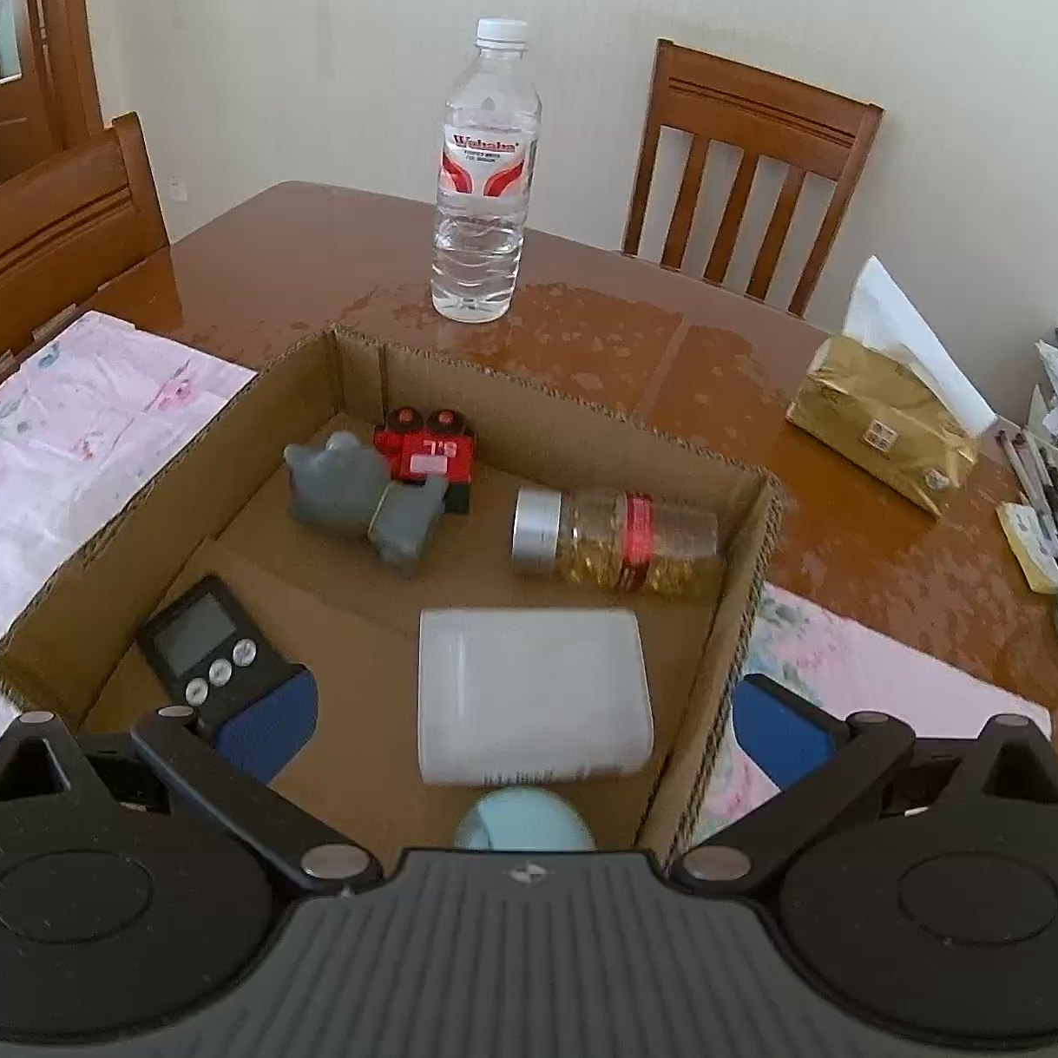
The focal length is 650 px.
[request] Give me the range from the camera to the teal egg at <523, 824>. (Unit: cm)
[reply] Approximately 21.1 cm.
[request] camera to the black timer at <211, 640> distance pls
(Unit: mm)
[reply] Approximately 255 mm.
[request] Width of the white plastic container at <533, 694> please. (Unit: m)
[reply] Approximately 0.082 m.
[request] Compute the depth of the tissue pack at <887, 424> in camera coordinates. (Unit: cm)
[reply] Approximately 36.7 cm.
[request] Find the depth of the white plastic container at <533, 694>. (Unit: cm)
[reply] Approximately 22.0 cm.
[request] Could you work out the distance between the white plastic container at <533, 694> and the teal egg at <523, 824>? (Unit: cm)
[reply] Approximately 4.7 cm.
